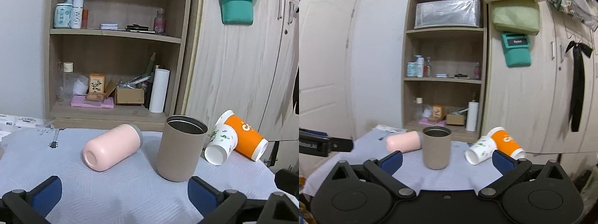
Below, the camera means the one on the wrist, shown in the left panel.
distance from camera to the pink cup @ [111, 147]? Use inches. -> 14.8 inches.
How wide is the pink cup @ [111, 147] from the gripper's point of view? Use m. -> About 0.060 meters across.
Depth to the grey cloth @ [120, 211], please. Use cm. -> Close to 30.6 centimeters.
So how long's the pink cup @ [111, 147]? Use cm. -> Around 12.2 centimeters long.
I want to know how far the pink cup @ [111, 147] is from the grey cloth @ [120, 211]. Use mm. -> Estimated: 115 millimeters.
